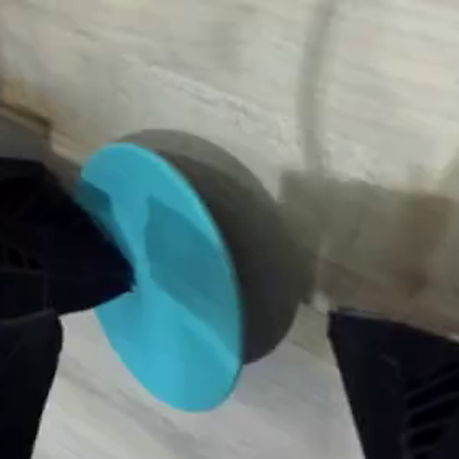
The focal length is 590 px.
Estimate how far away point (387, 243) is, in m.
0.20
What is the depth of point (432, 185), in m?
0.18
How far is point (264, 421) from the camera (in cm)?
28.1
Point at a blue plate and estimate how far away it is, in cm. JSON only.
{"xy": [172, 324], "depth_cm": 24.8}
